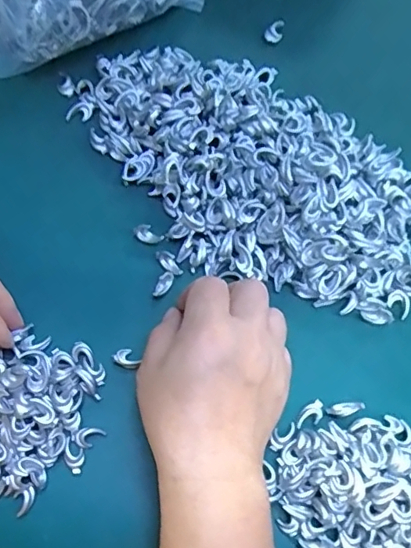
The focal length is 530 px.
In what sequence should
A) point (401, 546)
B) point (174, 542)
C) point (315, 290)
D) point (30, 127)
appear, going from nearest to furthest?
point (174, 542) → point (401, 546) → point (315, 290) → point (30, 127)

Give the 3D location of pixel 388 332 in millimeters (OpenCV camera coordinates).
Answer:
(116, 40, 358)

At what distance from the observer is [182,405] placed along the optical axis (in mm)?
261

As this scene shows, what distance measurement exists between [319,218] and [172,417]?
17.0 centimetres

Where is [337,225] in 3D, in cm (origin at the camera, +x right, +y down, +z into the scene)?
(8.1, -2.8, 36.2)

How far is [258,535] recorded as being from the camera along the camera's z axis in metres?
0.246

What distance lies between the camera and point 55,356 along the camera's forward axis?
321mm

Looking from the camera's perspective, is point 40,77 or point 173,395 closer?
point 173,395

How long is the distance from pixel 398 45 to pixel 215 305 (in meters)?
0.282

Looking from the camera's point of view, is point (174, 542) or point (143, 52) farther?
point (143, 52)

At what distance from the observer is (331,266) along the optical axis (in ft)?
1.169

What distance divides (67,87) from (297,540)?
34.6 centimetres

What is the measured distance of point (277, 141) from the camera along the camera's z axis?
1.238 feet

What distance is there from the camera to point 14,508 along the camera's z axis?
28.0 centimetres

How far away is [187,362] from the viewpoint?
0.875ft

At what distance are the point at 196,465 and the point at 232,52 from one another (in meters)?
0.308

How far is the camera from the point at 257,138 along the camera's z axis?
379mm

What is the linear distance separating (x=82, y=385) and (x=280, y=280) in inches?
5.75

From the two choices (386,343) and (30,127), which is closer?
(386,343)

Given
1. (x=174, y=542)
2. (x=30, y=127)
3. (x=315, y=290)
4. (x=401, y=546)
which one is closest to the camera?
(x=174, y=542)

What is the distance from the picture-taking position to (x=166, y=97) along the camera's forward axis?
38.7 centimetres

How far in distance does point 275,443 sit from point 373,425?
0.059 meters

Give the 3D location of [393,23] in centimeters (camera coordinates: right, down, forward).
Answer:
(13.7, -18.3, 45.9)
